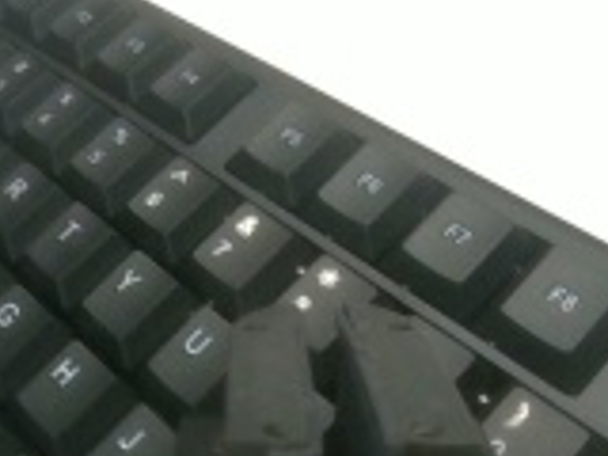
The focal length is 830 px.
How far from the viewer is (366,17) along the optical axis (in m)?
0.204

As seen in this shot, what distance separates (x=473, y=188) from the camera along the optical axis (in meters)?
0.141

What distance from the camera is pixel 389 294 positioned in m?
0.132

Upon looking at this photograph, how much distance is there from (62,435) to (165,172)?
0.053 meters

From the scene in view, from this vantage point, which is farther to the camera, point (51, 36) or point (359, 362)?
point (51, 36)

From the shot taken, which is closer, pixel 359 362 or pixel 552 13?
pixel 359 362

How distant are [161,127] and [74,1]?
5.2 cm

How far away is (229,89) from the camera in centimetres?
16.7

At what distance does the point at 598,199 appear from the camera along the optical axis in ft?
0.526

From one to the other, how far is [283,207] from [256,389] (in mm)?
73

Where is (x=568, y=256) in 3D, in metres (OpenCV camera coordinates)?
(0.039, 0.005, 0.127)

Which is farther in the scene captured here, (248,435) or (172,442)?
(172,442)

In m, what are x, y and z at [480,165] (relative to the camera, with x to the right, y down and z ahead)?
(0.035, -0.012, 0.170)

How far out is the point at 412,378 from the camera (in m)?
0.083

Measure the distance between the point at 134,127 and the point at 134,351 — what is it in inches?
1.94

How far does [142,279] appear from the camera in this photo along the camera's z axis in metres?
0.142

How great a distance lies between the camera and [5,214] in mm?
159

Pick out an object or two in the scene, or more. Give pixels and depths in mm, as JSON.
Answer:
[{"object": "black keyboard", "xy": [17, 203], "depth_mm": 160}]
